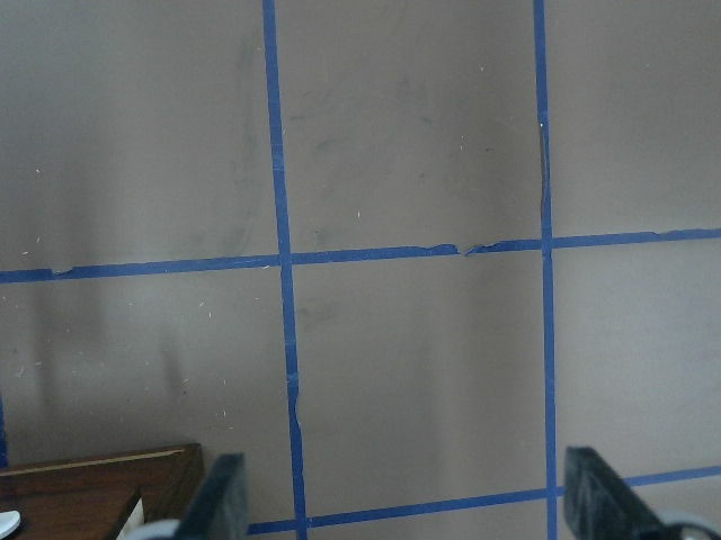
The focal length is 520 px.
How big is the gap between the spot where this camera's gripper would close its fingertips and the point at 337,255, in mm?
309

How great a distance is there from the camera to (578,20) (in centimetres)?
46.8

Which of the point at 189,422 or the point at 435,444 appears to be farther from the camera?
the point at 435,444

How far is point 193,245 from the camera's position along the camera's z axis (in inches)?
17.44

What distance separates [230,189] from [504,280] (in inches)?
10.12

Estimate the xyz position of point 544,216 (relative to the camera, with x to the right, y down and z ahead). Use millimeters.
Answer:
(168, -51, 481)

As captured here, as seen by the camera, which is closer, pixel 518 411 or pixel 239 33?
pixel 239 33

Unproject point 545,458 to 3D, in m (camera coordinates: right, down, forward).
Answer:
(0.177, 0.180, 0.501)

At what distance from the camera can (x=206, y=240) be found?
44.4cm

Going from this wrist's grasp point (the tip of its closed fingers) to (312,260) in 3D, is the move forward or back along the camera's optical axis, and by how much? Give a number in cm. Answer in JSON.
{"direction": "forward", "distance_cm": 29.6}

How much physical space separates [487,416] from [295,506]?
0.194 m

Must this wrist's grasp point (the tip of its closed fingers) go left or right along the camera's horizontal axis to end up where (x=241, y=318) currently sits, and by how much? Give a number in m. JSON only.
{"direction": "left", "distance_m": 0.116}

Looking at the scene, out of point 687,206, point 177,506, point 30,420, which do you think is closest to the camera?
point 177,506

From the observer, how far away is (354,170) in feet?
1.491

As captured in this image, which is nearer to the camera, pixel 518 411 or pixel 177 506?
pixel 177 506

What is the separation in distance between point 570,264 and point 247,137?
1.030ft

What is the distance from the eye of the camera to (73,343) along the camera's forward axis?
0.437 m

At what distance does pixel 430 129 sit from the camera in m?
0.460

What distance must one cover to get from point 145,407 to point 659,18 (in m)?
0.579

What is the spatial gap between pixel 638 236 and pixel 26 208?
539 millimetres

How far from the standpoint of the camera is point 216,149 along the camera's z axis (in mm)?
438

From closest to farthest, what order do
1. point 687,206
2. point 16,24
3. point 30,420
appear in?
1. point 16,24
2. point 30,420
3. point 687,206

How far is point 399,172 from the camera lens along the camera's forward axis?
0.460 m

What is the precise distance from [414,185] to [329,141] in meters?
0.083

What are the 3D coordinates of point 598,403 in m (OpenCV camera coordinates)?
(0.229, 0.127, 0.504)

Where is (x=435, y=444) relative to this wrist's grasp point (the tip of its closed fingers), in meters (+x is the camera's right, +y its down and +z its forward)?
(0.056, 0.103, 0.325)

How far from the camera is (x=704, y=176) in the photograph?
49.8cm
